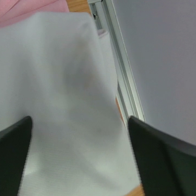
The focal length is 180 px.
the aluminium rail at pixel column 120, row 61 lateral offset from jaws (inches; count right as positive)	+2.4
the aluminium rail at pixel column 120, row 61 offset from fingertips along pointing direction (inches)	5.5
